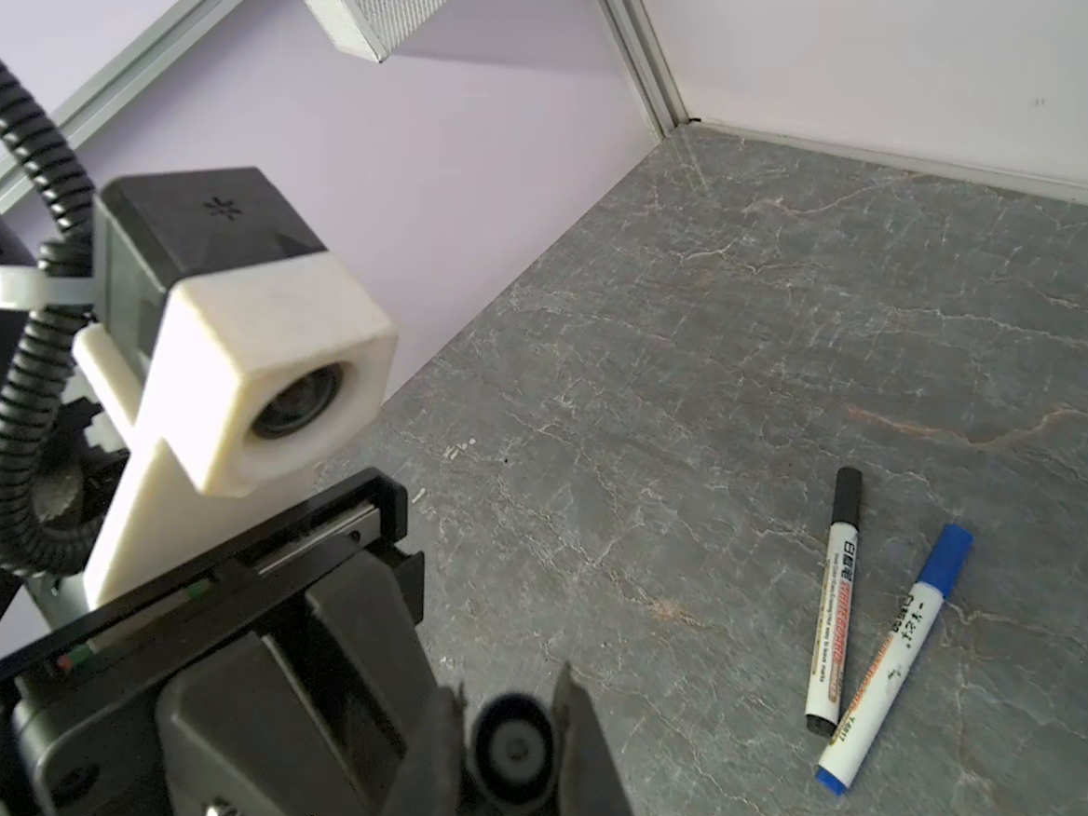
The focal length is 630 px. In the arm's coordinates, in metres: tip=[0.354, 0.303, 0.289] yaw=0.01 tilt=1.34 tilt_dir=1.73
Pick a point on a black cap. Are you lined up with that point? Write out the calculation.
Black cap: pixel (510, 749)
Going straight down, the gripper lands: below the picture
Error right in the picture ≈ 0.010 m
Error up in the picture ≈ -0.008 m (as if seen from straight overhead; perspective puts the point's pixel above the landing spot)
Picture right, in the arm's axes = (cos(yaw), sin(yaw)) = (cos(0.01), sin(0.01)) = (1.000, 0.010)
Picture up, in the arm's axes = (-sin(yaw), cos(yaw)) = (-0.010, 1.000)
Move = error right × picture right + error up × picture up = 0.010 × (1.000, 0.010) + (-0.008) × (-0.010, 1.000) = (0.010, -0.008) m
New position = tip + move = (0.354, 0.303) + (0.010, -0.008) = (0.364, 0.295) m
Length of the move = √(0.010² + (-0.008)²) = 0.013 m
Lined up (within 0.02 m)? 0.013 < 0.02, so yes
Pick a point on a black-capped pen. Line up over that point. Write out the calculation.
Black-capped pen: pixel (832, 603)
Going straight down, the gripper lands: below the picture
Error right in the picture ≈ 0.038 m
Error up in the picture ≈ 0.129 m
Picture right, in the arm's axes = (cos(yaw), sin(yaw)) = (cos(0.01), sin(0.01)) = (1.000, 0.010)
Picture up, in the arm's axes = (-sin(yaw), cos(yaw)) = (-0.010, 1.000)
Move = error right × picture right + error up × picture up = 0.038 × (1.000, 0.010) + 0.129 × (-0.010, 1.000) = (0.037, 0.129) m
New position = tip + move = (0.354, 0.303) + (0.037, 0.129) = (0.391, 0.432) m
Length of the move = √(0.037² + 0.129²) = 0.134 m
Lined up before moving (within 0.02 m)? 0.134 ≥ 0.02, so no
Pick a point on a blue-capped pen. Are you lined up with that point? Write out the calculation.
Blue-capped pen: pixel (894, 660)
Going straight down, the gripper lands: below the picture
Error right in the picture ≈ 0.055 m
Error up in the picture ≈ 0.095 m
Picture right, in the arm's axes = (cos(yaw), sin(yaw)) = (cos(0.01), sin(0.01)) = (1.000, 0.010)
Picture up, in the arm's axes = (-sin(yaw), cos(yaw)) = (-0.010, 1.000)
Move = error right × picture right + error up × picture up = 0.055 × (1.000, 0.010) + 0.095 × (-0.010, 1.000) = (0.054, 0.096) m
New position = tip + move = (0.354, 0.303) + (0.054, 0.096) = (0.408, 0.399) m
Length of the move = √(0.054² + 0.096²) = 0.110 m
Lined up (within 0.02 m)? 0.110 ≥ 0.02, so no
